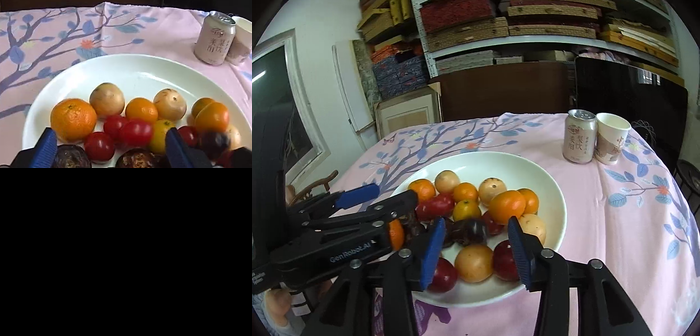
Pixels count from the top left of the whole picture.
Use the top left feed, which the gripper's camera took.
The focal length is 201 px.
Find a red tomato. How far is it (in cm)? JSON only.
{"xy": [99, 146], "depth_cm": 17.6}
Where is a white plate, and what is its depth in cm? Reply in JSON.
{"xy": [146, 71], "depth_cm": 28.4}
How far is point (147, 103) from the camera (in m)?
0.212
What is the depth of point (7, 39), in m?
0.345
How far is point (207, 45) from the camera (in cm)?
33.1
